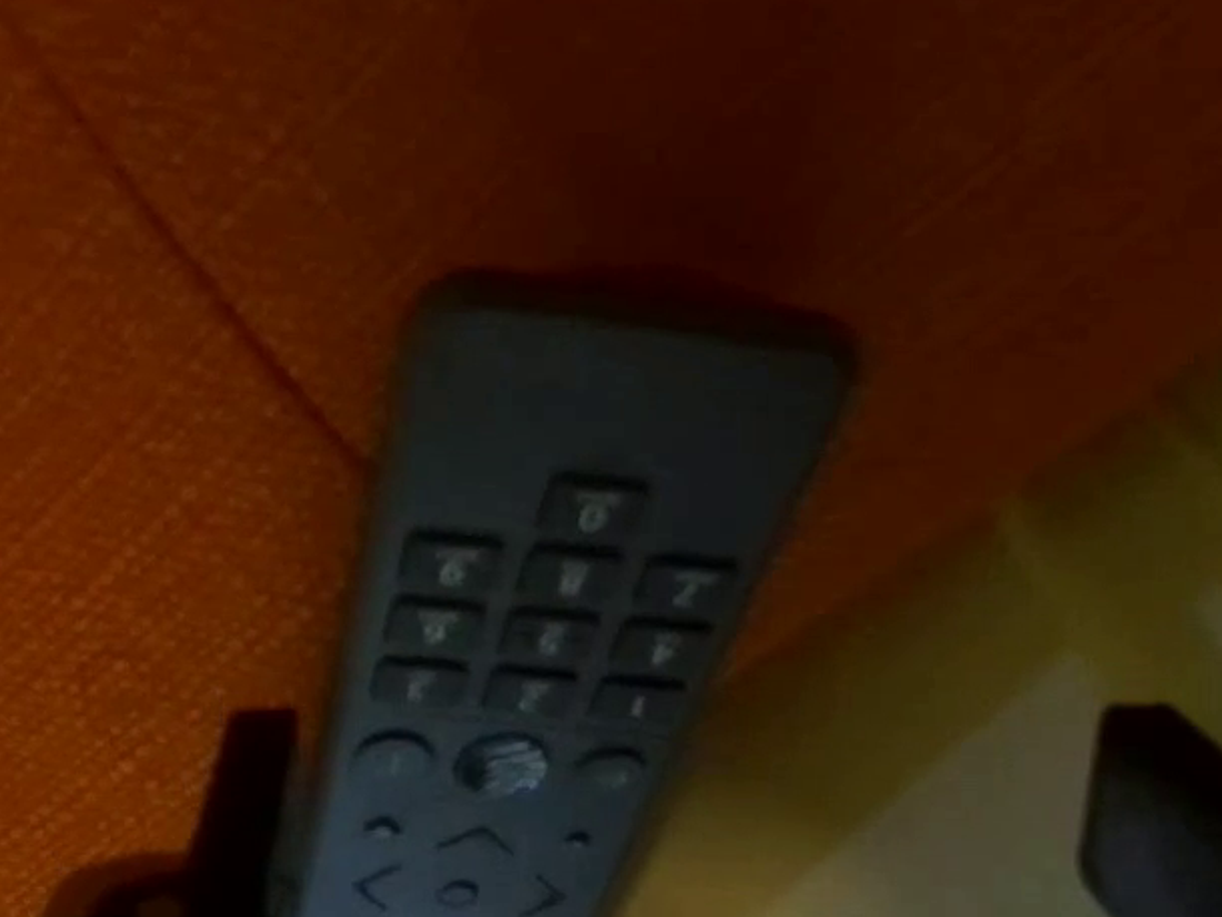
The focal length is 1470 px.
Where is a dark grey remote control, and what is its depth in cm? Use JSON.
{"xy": [617, 418], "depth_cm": 15.8}
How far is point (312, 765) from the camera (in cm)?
20.0
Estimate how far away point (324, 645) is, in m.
0.205
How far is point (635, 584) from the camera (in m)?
0.173
